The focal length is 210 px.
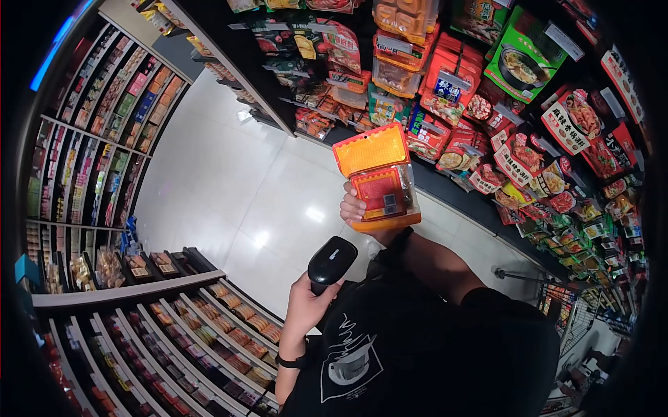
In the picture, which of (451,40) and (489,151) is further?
(489,151)

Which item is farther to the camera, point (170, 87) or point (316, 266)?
point (170, 87)

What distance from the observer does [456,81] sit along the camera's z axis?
1.470ft

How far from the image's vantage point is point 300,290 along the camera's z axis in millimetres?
364

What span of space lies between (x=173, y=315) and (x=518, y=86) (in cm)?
190.6

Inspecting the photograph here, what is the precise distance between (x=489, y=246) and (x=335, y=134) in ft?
5.041

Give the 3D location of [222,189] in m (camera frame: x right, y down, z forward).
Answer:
(-1.067, -0.198, 1.857)

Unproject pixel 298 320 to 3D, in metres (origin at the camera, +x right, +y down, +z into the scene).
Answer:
(-0.063, 0.199, 0.344)

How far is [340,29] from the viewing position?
535 millimetres

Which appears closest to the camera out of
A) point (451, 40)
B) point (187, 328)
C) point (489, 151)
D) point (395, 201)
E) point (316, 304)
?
point (316, 304)

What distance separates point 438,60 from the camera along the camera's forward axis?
20.59 inches

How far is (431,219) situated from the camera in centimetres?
150.0

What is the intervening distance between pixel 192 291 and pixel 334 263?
1.510 m

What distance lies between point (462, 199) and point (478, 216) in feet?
0.648

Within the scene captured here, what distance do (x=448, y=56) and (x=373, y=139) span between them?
1.518 ft

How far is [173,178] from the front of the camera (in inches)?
76.07

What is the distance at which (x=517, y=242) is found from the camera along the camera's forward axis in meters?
1.235

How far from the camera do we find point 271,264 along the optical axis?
1.788 m

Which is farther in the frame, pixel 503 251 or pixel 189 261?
pixel 189 261

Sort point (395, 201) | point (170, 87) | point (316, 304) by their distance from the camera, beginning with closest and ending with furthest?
1. point (316, 304)
2. point (395, 201)
3. point (170, 87)

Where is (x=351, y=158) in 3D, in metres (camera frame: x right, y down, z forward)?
(0.044, -0.123, 0.504)

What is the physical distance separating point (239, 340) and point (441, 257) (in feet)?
4.477

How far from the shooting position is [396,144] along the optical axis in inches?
17.71
